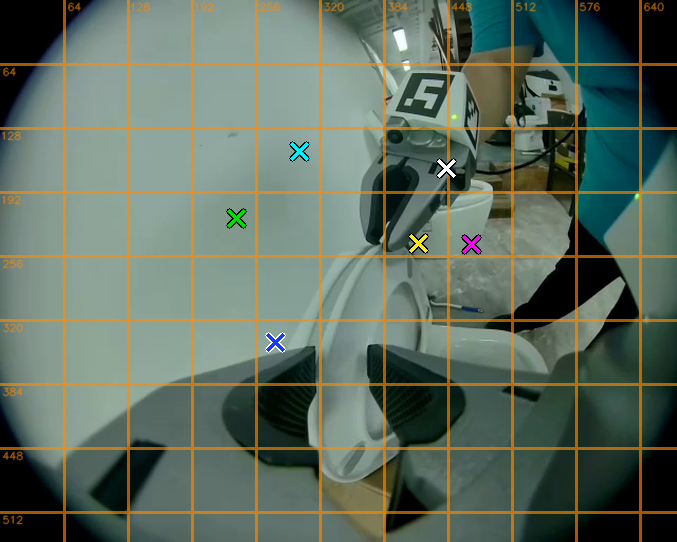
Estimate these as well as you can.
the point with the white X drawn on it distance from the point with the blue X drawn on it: 42.5 cm
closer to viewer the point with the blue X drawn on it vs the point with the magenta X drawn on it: the point with the blue X drawn on it
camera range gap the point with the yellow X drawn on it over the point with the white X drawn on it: 89.3 cm
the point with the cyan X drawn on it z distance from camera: 37.7 cm
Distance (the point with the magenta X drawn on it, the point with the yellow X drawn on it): 37.7 cm
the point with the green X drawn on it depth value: 26.4 cm
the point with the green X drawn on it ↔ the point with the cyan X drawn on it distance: 26.8 cm
